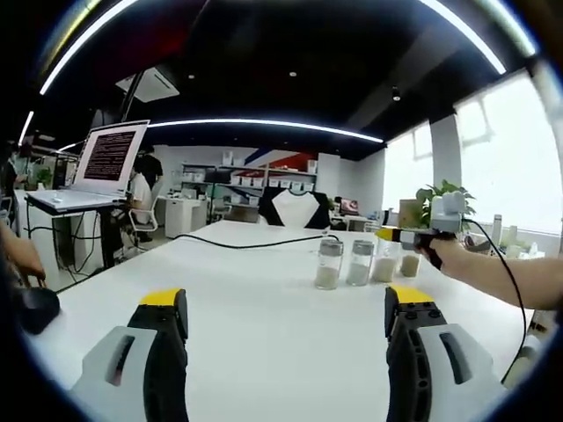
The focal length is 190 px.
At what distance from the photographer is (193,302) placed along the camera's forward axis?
0.220 metres

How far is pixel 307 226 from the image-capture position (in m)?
1.197

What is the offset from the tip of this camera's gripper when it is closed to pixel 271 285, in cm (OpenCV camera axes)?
(-2.7, 9.1, 20.0)

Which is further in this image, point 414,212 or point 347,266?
point 414,212

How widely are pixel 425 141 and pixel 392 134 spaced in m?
1.156

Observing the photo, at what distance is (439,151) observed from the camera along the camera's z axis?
6.853 feet

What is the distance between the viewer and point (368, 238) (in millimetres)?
904

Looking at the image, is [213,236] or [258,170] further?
[258,170]

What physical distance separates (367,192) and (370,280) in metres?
4.665

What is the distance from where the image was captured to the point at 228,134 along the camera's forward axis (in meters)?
4.595

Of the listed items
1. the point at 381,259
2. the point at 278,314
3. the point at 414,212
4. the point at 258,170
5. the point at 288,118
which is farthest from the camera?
the point at 258,170

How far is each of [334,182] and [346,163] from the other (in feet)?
2.338

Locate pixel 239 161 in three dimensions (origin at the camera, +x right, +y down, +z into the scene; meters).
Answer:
(-1.353, -1.359, 5.019)

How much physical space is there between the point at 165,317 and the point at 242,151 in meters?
5.387

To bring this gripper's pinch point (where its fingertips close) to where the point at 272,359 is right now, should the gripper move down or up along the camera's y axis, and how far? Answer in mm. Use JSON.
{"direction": "down", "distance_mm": 101}

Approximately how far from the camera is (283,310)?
242mm

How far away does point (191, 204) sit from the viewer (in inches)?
125.05

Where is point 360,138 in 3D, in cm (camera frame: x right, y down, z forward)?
(183.6, -178.7, 418.7)

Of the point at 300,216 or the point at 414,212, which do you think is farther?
the point at 300,216

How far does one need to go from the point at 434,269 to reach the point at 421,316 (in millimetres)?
527

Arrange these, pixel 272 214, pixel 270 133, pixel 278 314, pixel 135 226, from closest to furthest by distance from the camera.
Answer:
pixel 278 314 → pixel 272 214 → pixel 135 226 → pixel 270 133

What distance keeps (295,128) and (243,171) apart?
188.4 centimetres

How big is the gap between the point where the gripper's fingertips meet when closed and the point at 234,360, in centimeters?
10.9

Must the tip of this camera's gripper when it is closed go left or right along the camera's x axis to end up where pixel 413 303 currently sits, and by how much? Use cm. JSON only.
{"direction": "right", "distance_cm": 7.1}

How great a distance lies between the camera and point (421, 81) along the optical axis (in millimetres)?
1567

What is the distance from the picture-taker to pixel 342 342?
172mm

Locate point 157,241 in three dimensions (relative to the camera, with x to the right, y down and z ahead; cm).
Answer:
(-213.1, 52.8, 247.8)
